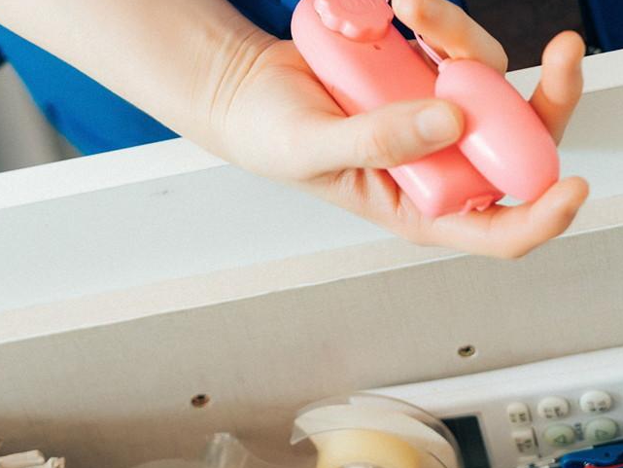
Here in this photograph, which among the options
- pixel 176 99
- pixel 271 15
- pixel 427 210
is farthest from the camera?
pixel 271 15

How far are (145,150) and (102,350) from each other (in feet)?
0.29

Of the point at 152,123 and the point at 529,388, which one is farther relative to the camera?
the point at 152,123

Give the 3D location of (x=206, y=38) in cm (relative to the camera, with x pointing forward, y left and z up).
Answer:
(61, 4, 8)

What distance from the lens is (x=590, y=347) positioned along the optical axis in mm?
615

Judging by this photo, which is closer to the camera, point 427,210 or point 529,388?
point 427,210

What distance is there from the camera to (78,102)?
766 millimetres

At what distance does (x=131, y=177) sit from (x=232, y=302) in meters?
0.07

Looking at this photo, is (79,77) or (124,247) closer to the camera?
(124,247)

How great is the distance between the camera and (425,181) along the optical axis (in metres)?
0.49

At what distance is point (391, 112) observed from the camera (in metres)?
0.47

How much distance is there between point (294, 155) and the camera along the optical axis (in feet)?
1.71

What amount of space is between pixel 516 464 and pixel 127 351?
17 cm

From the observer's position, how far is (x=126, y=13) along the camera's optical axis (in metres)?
0.61

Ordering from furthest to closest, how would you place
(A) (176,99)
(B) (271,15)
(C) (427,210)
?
(B) (271,15) → (A) (176,99) → (C) (427,210)

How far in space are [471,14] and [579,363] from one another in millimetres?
234

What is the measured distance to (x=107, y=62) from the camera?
0.62m

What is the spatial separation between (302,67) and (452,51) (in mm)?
80

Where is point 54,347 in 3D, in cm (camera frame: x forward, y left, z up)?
(62, 11, -5)

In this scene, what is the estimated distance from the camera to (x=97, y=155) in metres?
0.62

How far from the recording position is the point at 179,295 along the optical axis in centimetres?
61

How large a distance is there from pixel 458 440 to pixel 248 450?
0.10 meters

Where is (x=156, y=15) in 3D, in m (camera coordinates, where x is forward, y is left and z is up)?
(0.61, 0.07, 0.09)
